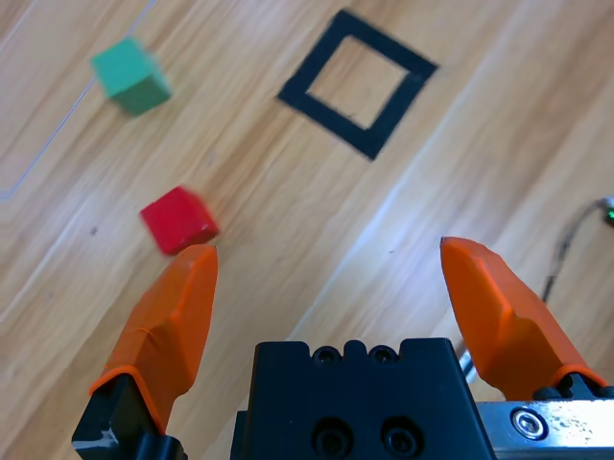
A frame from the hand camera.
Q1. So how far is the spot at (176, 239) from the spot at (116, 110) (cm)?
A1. 15.1

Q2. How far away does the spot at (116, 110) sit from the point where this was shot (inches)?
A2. 13.5

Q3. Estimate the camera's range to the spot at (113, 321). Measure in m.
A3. 0.324

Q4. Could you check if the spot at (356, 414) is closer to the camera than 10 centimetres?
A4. Yes

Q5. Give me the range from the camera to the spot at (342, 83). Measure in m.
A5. 0.328

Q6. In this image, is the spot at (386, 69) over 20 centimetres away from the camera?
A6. Yes

